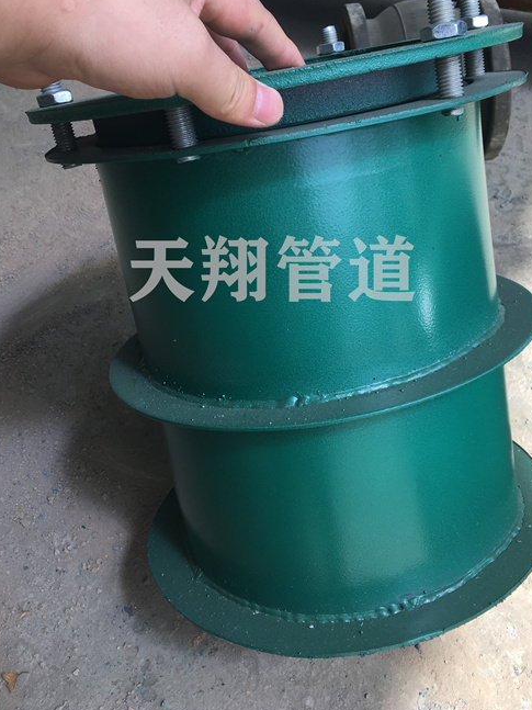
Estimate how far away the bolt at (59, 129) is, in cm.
40.8
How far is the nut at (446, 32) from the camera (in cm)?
32.5
